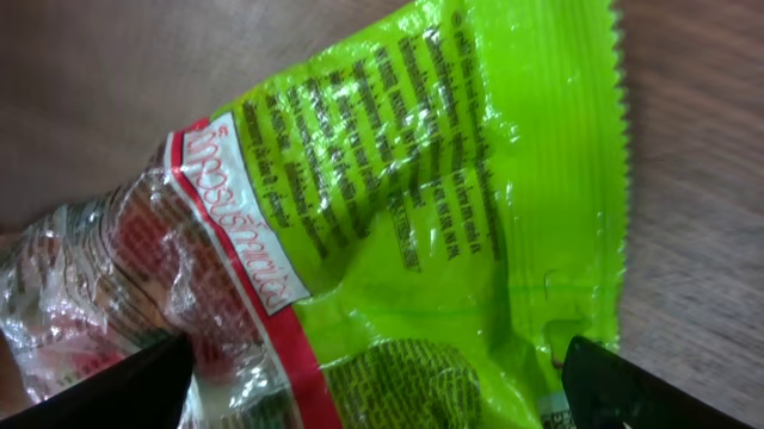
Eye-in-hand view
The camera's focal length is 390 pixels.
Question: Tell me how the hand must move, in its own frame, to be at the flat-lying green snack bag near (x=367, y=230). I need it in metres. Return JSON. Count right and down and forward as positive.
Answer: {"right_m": -0.002, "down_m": -0.031, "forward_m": 0.008}

